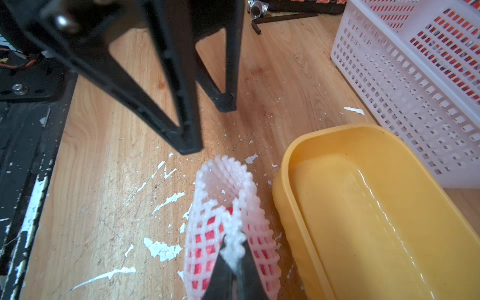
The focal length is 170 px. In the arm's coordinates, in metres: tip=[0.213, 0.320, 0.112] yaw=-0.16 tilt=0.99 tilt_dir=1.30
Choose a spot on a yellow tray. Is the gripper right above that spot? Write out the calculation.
Yellow tray: at (382, 240)
Spot straight below the gripper: (220, 245)
Error right in the picture ≈ 0.196 m
Error up in the picture ≈ 0.007 m
Picture right, in the arm's axes = (cos(yaw), sin(yaw)) = (cos(-0.16), sin(-0.16)) = (0.987, -0.159)
Picture up, in the arm's axes = (-sin(yaw), cos(yaw)) = (0.159, 0.987)
Move = error right · picture right + error up · picture up = 0.196 · (0.987, -0.159) + 0.007 · (0.159, 0.987) = (0.195, -0.024) m
New position = tip + move = (0.213, 0.320) + (0.195, -0.024) = (0.408, 0.296) m
Length of the move = √(0.195² + (-0.024)²) = 0.196 m
Lined up (within 0.02 m)? 0.196 ≥ 0.02, so no
